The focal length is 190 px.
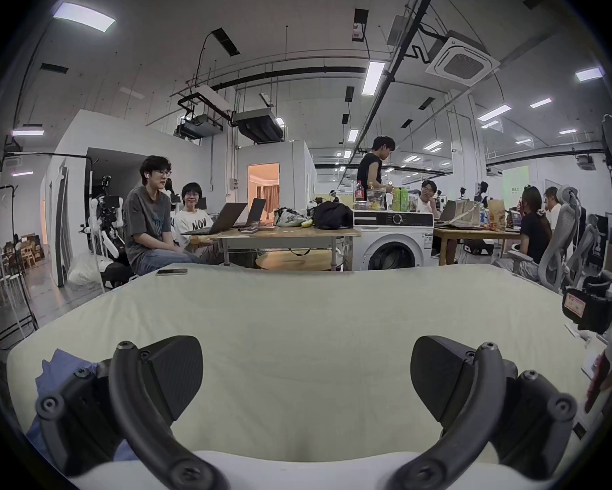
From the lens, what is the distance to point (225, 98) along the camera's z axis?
14.678 feet

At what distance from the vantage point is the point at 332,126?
7414 mm

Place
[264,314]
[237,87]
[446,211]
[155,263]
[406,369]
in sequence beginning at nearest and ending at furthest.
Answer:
[406,369], [264,314], [155,263], [446,211], [237,87]

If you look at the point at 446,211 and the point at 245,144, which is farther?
the point at 245,144

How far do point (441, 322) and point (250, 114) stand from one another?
5.53 metres

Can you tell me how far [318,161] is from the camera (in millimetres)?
7882

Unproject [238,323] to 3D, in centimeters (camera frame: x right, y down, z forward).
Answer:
(-17.7, 20.6, 45.3)

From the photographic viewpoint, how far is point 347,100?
19.055 ft

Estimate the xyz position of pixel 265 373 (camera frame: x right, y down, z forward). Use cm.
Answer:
(-7.4, 23.5, 29.4)

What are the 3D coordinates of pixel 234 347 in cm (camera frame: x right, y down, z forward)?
(-15.6, 22.3, 35.9)

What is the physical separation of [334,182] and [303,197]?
264.6cm

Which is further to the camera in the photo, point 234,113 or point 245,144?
point 245,144

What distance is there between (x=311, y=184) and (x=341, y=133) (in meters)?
3.06

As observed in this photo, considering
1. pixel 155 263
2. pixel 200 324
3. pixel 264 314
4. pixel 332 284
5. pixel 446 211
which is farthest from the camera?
pixel 446 211

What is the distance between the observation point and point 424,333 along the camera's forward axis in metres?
0.37

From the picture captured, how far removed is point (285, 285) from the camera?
2.388 ft

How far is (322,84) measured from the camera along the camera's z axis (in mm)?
4887

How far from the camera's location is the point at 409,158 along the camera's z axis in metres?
7.29

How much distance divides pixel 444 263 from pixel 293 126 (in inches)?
325.68

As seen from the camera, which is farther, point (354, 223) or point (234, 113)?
point (234, 113)

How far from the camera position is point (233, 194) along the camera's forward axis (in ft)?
18.99

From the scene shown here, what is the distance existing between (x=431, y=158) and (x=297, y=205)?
6.37 m

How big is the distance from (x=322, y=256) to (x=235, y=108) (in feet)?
19.09
